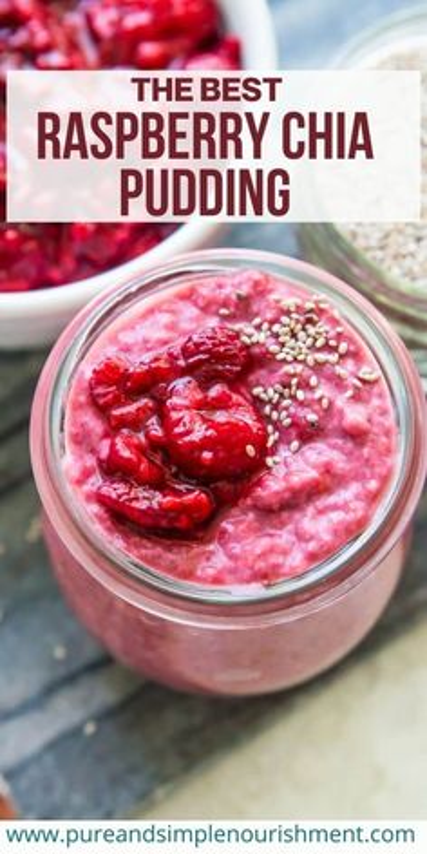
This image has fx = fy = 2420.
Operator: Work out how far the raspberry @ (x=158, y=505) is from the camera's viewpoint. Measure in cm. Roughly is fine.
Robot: Estimated at 48 centimeters.
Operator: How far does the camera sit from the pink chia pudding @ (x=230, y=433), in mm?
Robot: I'd say 485 millimeters.
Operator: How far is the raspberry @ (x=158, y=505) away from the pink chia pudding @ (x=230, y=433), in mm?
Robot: That's roughly 21 millimeters.
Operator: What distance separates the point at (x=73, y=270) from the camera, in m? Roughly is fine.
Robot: About 0.54 meters from the camera.
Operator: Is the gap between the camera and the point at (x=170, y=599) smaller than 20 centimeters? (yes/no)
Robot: No.
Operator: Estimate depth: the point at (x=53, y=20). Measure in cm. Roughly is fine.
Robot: Roughly 56 centimeters.
